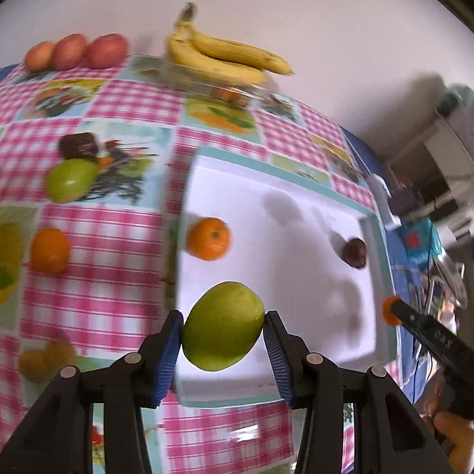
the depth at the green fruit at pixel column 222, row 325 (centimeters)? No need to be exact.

10

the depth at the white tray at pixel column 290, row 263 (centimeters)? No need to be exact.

23

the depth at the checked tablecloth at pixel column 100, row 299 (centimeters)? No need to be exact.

16

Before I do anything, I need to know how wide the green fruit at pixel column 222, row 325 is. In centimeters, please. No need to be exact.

4

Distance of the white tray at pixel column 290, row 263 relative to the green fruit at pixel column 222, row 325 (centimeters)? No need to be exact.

15

